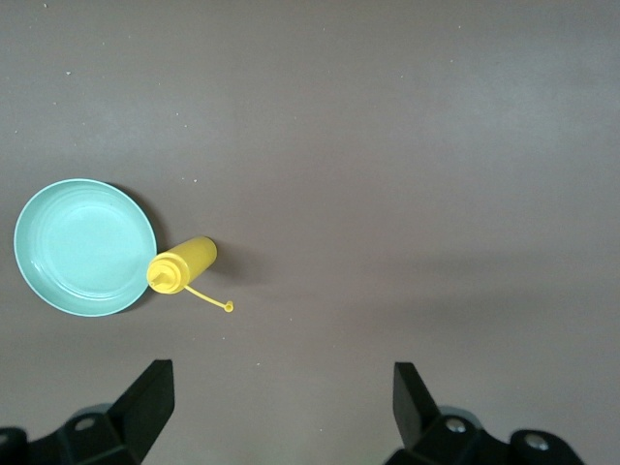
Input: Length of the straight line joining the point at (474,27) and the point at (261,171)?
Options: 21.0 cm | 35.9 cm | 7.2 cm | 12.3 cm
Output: 35.9 cm
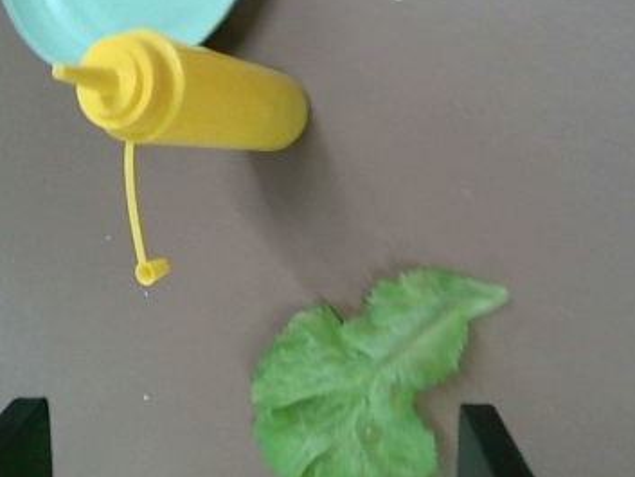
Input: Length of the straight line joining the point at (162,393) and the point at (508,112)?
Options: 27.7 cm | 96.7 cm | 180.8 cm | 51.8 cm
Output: 27.7 cm
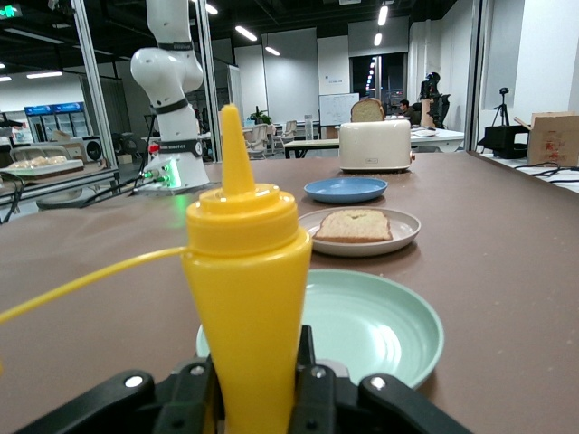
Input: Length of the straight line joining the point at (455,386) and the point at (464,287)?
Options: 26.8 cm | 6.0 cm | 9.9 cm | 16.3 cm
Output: 16.3 cm
